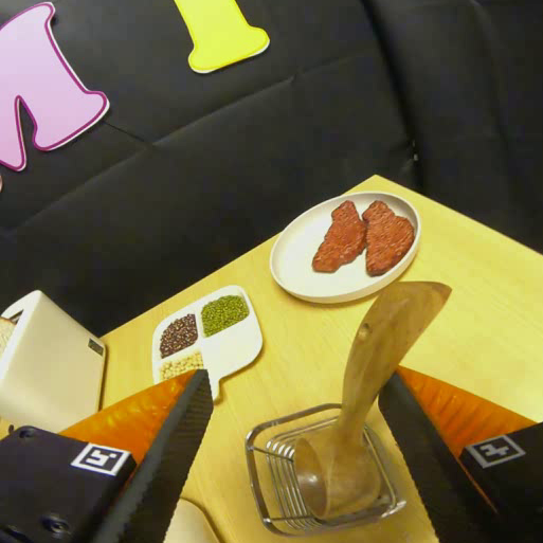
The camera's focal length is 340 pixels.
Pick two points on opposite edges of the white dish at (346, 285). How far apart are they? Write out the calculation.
Actual span: about 21.2 cm
Edge pixels: (271, 273), (420, 223)
Span in the image = sqrt((420 - 271)^2 + (273 - 223)^2) = 157 px
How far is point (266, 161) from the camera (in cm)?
63.9
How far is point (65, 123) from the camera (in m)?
0.461
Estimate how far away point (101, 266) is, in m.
0.569
